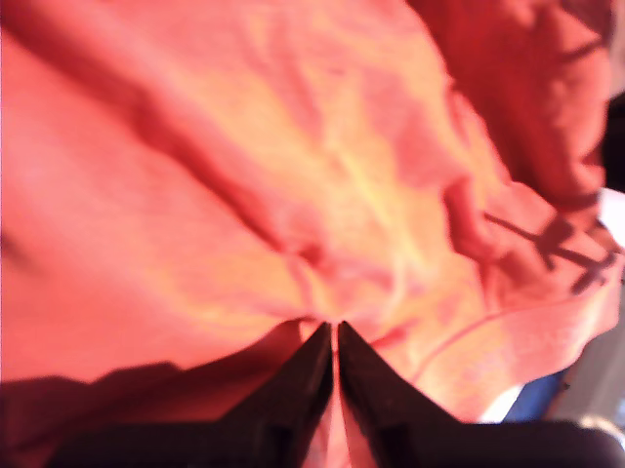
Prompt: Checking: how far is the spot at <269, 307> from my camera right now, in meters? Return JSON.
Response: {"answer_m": 0.139}

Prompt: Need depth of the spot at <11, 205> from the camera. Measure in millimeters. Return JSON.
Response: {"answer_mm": 93}

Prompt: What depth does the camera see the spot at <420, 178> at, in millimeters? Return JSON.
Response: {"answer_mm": 190}

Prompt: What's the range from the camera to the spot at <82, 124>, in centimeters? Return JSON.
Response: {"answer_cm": 10.5}

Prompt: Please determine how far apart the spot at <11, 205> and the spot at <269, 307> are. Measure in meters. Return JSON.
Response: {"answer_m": 0.072}

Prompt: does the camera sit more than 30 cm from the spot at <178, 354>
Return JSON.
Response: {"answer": false}

